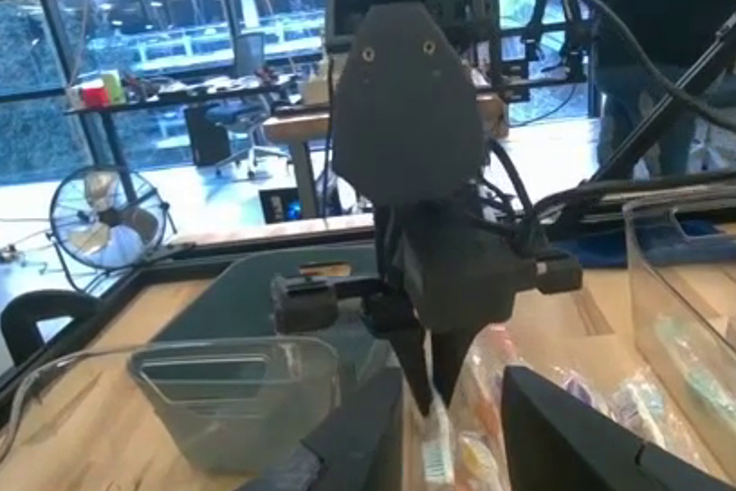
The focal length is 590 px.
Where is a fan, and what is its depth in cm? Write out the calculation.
Location: (109, 208)
Opposite edges: (53, 238), (159, 197)
Apparent span = sqrt((159 - 53)^2 + (238 - 197)^2) = 114 px
Actual span: about 60.7 cm
Depth = focal length * actual span / apparent span = 590 * 60.7 / 114 = 314.1 cm
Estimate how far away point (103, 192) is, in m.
3.332
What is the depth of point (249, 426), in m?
0.342
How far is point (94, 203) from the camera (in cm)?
325.7
